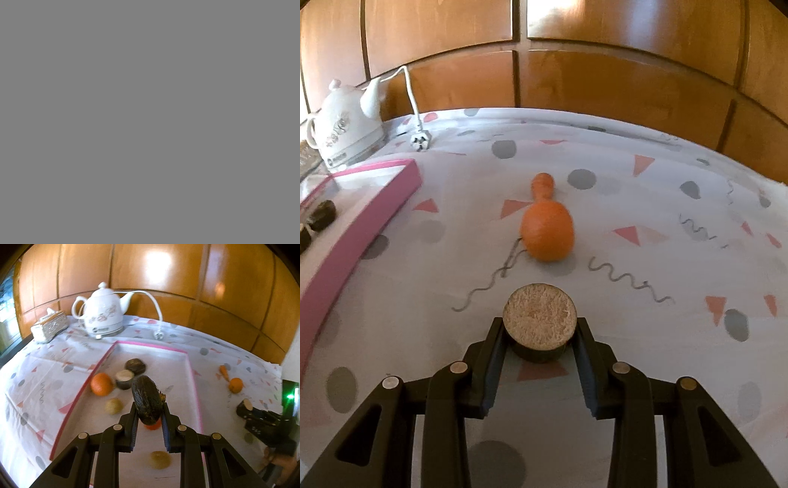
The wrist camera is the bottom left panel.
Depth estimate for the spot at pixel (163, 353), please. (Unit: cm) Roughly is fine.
About 29 cm from the camera.
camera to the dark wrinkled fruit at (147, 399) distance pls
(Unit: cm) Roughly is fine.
Around 9 cm.
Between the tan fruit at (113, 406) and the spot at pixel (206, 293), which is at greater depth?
The spot at pixel (206, 293) is the farther one.
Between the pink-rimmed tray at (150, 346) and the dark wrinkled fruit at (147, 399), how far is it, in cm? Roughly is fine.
approx 22 cm
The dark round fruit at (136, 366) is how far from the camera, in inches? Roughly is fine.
Roughly 9 in.
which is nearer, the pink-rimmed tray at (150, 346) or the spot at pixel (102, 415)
The spot at pixel (102, 415), it seems.
